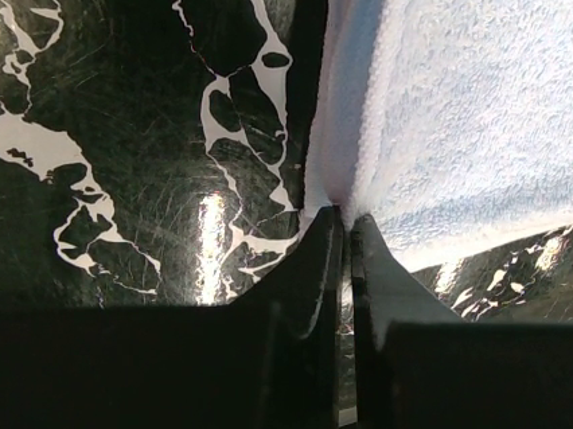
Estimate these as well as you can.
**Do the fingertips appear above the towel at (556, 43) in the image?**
No.

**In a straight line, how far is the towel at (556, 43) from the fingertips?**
Looks like 8.4 centimetres.

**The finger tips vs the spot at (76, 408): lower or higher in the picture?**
The finger tips are higher in the picture.

